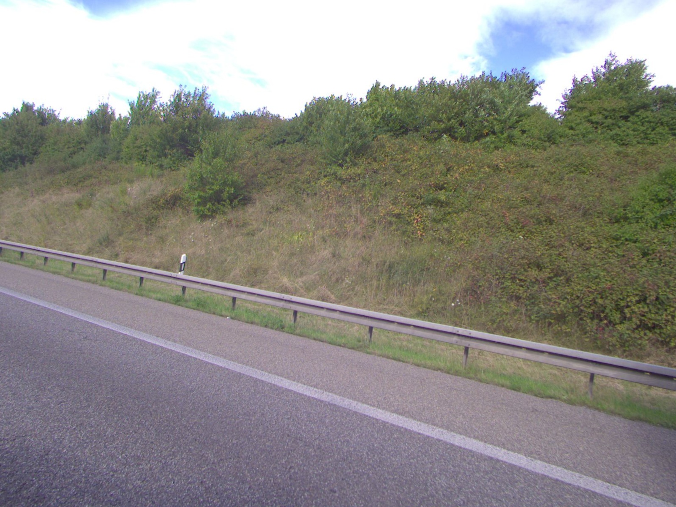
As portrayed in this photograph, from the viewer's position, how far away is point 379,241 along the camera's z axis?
16680 mm

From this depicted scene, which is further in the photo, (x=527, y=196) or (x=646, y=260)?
(x=527, y=196)

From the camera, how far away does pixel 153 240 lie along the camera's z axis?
1998 centimetres

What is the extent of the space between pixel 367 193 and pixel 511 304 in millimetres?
9047

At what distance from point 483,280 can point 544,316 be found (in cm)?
215

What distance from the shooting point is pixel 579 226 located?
41.4 feet

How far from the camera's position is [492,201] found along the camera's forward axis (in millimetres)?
16476

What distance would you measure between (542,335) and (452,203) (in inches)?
309

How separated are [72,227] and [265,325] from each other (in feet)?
67.1

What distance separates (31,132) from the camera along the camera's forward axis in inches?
1786

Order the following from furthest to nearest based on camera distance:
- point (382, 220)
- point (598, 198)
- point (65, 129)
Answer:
point (65, 129), point (382, 220), point (598, 198)

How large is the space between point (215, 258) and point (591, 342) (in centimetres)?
1308

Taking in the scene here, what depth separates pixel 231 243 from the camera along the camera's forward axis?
731 inches

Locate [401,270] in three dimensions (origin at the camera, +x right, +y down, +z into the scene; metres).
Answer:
(2.12, 0.55, 14.25)

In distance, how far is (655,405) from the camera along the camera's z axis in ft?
25.8

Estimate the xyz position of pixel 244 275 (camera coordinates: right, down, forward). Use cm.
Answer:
(-350, 79, 1537)

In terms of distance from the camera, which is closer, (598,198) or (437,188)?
(598,198)

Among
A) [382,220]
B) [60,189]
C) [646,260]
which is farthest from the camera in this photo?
[60,189]

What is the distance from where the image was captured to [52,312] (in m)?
7.53

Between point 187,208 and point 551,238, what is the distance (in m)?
18.7

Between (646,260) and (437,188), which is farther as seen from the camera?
(437,188)

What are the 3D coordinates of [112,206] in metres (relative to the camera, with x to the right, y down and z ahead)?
(-13.91, -2.78, 25.17)

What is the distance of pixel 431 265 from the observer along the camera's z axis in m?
13.9
